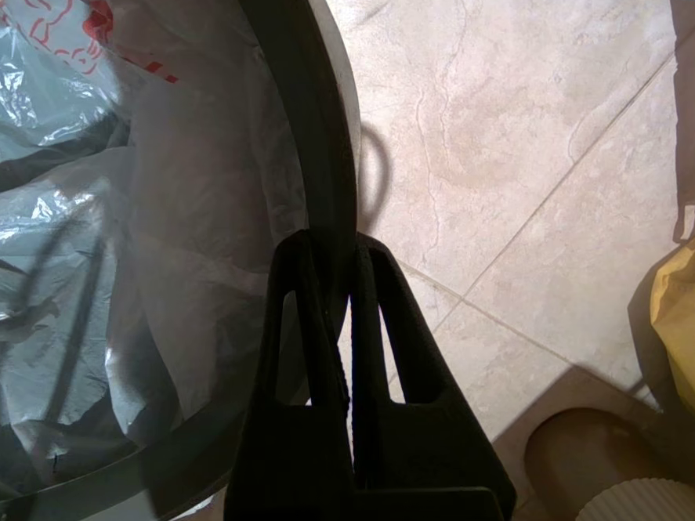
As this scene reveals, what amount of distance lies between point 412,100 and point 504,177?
11.5cm

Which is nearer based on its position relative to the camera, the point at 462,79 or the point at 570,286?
the point at 462,79

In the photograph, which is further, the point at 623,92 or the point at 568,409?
the point at 568,409

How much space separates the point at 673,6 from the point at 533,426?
450 millimetres

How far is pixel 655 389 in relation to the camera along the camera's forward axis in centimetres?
64.8

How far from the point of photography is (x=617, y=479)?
547 millimetres

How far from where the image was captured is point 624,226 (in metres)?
0.524

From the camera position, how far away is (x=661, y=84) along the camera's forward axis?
1.519 feet

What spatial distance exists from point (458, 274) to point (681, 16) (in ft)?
0.891

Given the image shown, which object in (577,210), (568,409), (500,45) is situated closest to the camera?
(500,45)

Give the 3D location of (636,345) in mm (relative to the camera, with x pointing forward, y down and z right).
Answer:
(605, 96, 322)

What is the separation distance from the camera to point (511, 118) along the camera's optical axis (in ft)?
1.455

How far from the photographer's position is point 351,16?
375 millimetres

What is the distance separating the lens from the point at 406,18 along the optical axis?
1.265ft

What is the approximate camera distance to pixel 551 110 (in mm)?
449

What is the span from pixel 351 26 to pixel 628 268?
0.376m

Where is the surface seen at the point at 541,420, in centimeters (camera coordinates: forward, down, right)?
(63.0, 19.1, 22.8)

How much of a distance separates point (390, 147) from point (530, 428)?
1.329 feet

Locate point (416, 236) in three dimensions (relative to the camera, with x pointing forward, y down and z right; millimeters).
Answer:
(475, -21, 61)

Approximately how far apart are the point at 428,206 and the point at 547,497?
39.2 centimetres

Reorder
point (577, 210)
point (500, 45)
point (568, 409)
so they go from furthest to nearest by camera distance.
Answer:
point (568, 409) → point (577, 210) → point (500, 45)

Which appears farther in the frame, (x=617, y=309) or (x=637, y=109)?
(x=617, y=309)

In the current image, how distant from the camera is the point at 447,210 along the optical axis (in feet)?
1.542
